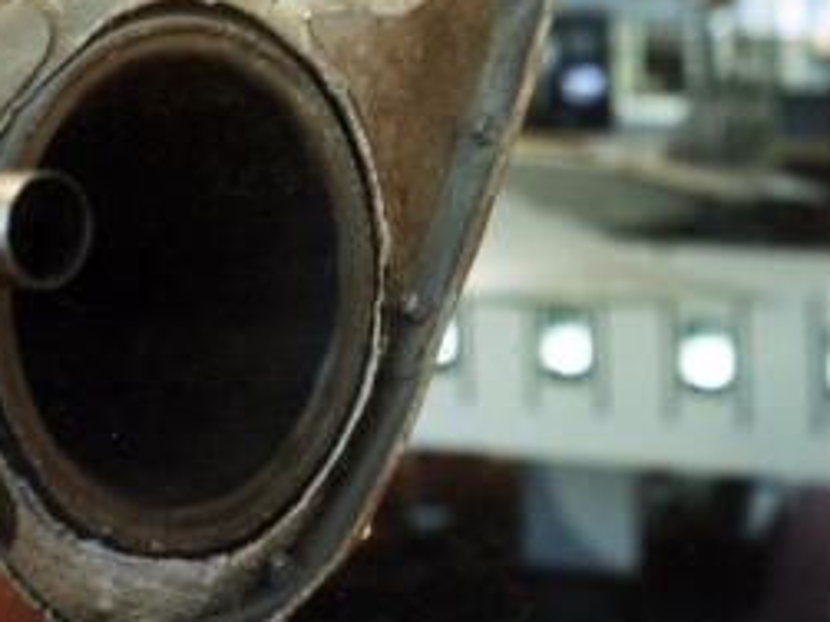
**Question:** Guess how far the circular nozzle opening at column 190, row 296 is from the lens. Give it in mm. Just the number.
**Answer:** 1086

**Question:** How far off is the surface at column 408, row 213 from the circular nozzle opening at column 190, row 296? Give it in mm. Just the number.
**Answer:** 76

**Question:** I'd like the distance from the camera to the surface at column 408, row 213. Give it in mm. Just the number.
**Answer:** 1058

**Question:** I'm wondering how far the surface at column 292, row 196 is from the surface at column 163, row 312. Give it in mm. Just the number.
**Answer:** 68

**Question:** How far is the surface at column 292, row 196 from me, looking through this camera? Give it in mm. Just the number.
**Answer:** 1047

